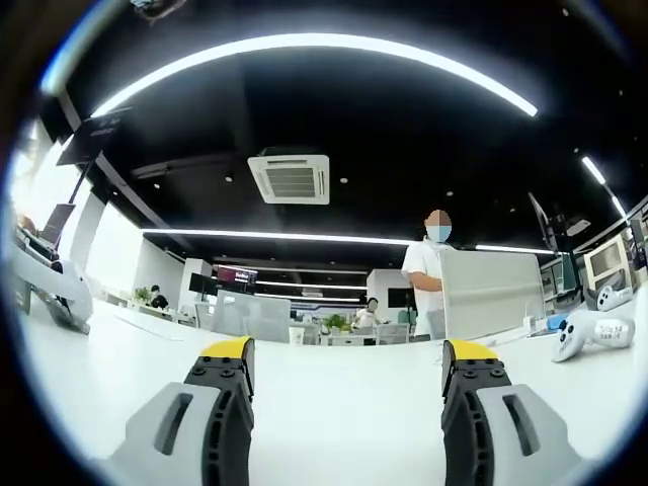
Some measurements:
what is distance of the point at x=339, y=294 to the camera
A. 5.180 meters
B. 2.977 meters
A. 5.180 meters
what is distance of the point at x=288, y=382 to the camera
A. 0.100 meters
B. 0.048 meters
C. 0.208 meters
C. 0.208 meters
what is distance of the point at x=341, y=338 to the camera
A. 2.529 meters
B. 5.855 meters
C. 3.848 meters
A. 2.529 meters
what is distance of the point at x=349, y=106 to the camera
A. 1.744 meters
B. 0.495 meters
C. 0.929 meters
A. 1.744 meters
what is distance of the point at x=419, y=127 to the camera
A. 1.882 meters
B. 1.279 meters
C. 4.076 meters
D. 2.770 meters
A. 1.882 meters
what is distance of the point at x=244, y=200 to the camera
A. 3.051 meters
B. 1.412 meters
A. 3.051 meters
